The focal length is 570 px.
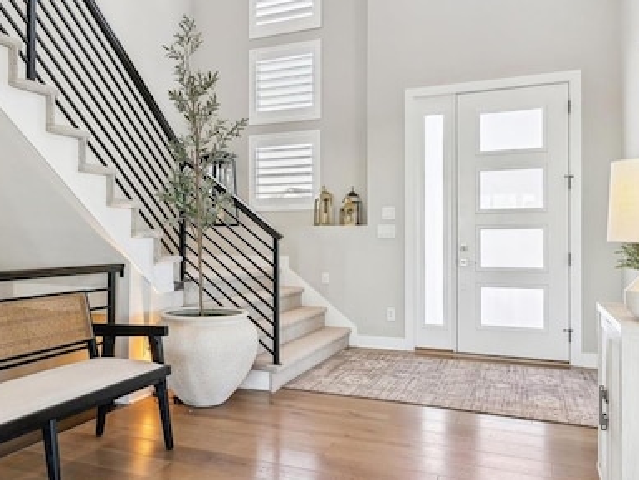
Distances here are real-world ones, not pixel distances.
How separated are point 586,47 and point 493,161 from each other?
1140 millimetres

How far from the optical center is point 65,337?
9.67 feet

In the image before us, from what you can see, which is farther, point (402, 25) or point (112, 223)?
point (402, 25)

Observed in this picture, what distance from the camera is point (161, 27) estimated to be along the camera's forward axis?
5985 millimetres

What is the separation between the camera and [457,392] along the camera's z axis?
413cm

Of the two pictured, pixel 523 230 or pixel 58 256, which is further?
pixel 523 230

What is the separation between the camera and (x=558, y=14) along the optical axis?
16.9 ft

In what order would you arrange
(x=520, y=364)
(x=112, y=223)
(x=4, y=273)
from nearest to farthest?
(x=4, y=273) < (x=112, y=223) < (x=520, y=364)

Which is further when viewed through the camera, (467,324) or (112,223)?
(467,324)

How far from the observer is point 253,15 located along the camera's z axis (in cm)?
615

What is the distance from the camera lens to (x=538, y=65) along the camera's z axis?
5.19 m

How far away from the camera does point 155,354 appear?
3.04 meters

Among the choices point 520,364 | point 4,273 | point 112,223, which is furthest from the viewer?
point 520,364

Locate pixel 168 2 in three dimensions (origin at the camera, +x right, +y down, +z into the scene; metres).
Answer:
(-1.65, -2.58, 6.05)

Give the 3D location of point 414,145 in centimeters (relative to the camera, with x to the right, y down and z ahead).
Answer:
(85, -88, 549)

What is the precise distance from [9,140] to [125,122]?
6.54 feet

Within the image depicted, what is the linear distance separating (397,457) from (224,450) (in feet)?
2.85

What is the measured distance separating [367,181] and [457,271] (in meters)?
1.19

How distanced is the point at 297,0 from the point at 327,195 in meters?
2.08

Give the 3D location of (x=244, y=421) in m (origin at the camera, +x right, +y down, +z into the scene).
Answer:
(-0.45, 1.09, 3.38)

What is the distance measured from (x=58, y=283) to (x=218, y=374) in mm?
1319

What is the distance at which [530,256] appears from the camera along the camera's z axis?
17.0ft

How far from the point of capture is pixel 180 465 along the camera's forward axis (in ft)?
8.75
